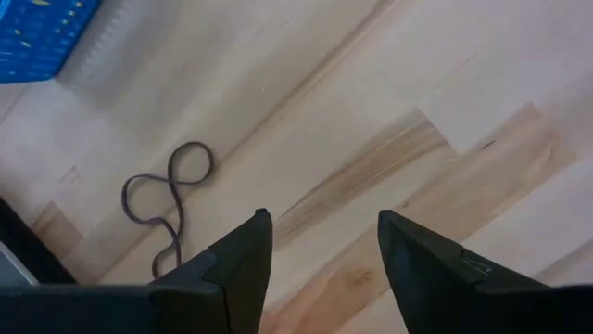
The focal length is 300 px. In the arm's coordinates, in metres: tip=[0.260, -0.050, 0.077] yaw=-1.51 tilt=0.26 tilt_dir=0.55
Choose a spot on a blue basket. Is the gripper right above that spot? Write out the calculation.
Blue basket: pixel (42, 23)
Going straight down, the gripper lands at: (332, 182)
Error right in the image ≈ -0.172 m
Error up in the image ≈ 0.099 m
Image right, in the arm's axes = (cos(yaw), sin(yaw)) = (cos(-1.51), sin(-1.51)) = (0.061, -0.998)
Image up, in the arm's axes = (-sin(yaw), cos(yaw)) = (0.998, 0.061)
Move = error right · image right + error up · image up = -0.172 · (0.061, -0.998) + 0.099 · (0.998, 0.061) = (0.088, 0.178) m
Goal = tip + move = (0.260, -0.050) + (0.088, 0.178) = (0.348, 0.128) m
Distance to move = √(0.088² + 0.178²) = 0.199 m
Lined up (within 0.02 m)? 0.199 ≥ 0.02, so no
